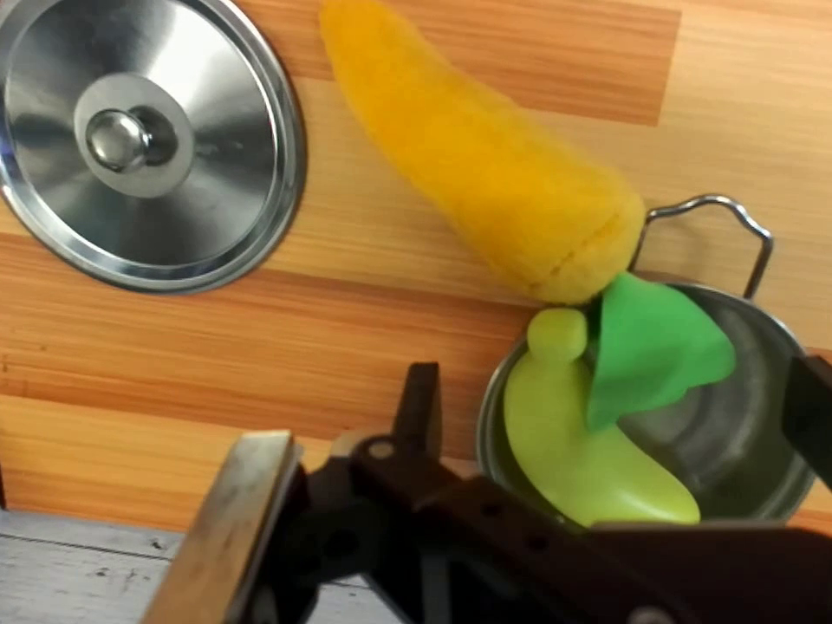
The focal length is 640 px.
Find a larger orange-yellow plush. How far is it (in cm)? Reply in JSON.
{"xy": [482, 164], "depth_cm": 16.7}
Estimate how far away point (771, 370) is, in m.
0.196
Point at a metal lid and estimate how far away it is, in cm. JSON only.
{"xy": [221, 199], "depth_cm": 19.9}
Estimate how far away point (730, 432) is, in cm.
20.7
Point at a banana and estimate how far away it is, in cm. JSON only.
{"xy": [573, 451], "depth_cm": 18.4}
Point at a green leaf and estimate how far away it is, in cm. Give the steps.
Location: (655, 346)
Edges: (618, 274), (667, 404)
Span in pixels = √((667 - 618)² + (404 - 274)²) = 139 px
Real span ≈ 4.1 cm
Depth = focal length × real span / span in pixels = 640 × 4.1 / 139 = 18.9 cm
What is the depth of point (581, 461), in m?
0.184
